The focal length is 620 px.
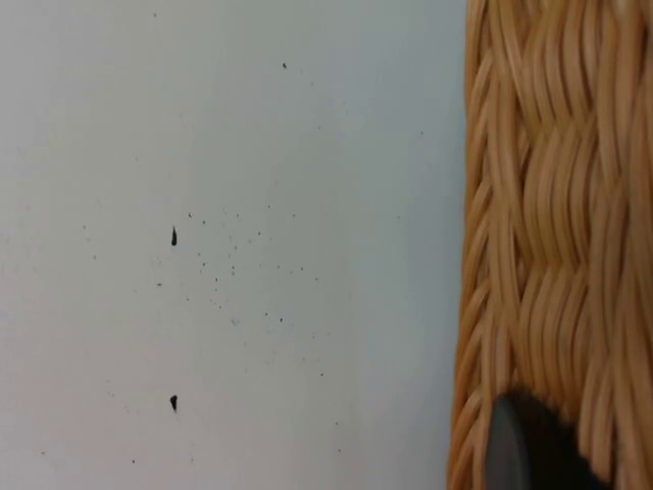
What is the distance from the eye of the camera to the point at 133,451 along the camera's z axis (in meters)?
0.211

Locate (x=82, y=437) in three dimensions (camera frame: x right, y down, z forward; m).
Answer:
(-0.080, 0.058, 0.203)

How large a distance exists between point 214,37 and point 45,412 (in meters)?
0.135

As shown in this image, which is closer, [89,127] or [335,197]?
[89,127]

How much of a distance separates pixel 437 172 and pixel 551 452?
0.191 m

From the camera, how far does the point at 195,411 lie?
0.219 meters

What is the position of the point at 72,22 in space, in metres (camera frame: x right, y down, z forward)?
(-0.082, -0.074, 0.200)

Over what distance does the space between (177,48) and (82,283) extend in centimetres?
8.5

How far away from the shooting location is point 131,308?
0.210m

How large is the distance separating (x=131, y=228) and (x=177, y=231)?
0.015m

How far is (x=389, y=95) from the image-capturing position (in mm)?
256

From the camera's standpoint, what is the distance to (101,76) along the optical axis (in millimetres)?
205

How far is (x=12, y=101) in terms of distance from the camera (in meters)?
0.191

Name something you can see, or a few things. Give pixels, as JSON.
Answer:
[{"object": "basket wall", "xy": [556, 235]}]

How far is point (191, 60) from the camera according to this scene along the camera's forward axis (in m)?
0.216

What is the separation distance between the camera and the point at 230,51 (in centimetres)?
22.0

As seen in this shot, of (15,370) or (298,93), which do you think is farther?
(298,93)
